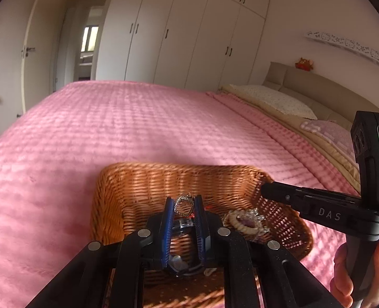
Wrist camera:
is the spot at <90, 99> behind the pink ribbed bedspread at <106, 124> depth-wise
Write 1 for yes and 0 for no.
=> 1
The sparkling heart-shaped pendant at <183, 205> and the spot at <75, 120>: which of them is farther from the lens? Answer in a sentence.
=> The spot at <75, 120> is more distant.
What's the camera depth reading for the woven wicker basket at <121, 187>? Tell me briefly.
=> Roughly 214 millimeters from the viewpoint.
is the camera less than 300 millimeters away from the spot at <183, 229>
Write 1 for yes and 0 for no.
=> 1
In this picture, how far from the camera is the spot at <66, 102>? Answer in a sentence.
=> I'd say 514 millimeters.
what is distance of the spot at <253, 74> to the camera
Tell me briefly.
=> Maybe 2115 millimeters.
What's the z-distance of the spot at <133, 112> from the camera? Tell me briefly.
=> Depth: 550 millimeters.
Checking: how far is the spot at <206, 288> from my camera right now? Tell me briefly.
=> Maybe 108 millimeters.
